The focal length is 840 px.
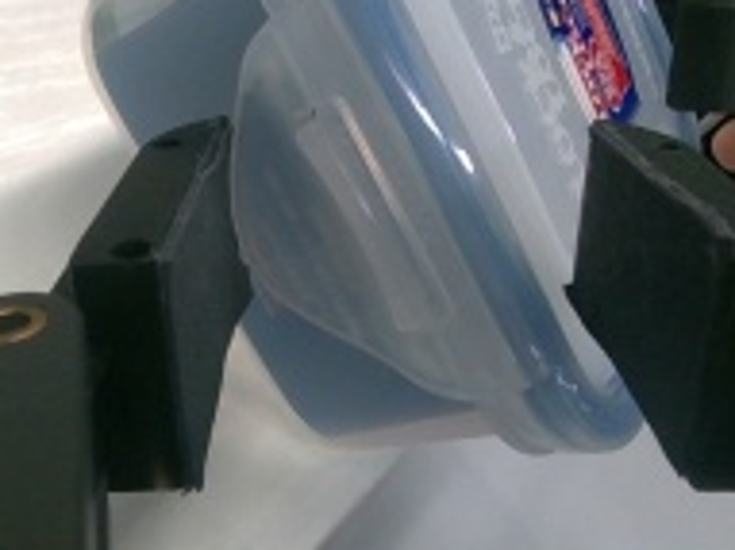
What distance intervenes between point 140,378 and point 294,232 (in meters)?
0.078

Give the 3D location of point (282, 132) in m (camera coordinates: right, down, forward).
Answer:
(-0.015, -0.025, 0.144)

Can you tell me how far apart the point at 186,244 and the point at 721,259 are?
53 millimetres

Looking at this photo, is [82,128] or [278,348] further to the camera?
[82,128]

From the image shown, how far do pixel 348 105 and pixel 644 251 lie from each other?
5.4cm

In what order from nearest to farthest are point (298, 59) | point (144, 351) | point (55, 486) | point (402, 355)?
1. point (55, 486)
2. point (144, 351)
3. point (298, 59)
4. point (402, 355)

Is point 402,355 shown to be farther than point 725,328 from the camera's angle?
Yes

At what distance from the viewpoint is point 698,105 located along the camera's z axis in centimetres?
17.4

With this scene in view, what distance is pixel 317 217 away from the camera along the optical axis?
0.149m

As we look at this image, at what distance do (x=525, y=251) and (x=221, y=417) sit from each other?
23.9cm

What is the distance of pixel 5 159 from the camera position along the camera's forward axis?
0.372m

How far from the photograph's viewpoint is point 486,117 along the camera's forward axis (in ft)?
0.486

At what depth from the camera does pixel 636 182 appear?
0.319 ft

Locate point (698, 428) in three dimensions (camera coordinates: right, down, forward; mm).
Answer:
(34, 16, 88)

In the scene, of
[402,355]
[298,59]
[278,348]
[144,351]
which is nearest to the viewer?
[144,351]

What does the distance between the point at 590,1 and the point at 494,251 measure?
89 millimetres

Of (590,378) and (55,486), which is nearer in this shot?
(55,486)

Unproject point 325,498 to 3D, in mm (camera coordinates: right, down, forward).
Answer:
(-19, 97, 376)

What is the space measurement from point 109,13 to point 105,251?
0.113 metres

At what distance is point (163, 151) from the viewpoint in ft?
0.349

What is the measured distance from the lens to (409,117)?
126 millimetres

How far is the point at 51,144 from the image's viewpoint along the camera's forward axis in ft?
1.282

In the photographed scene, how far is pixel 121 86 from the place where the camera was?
18.0cm
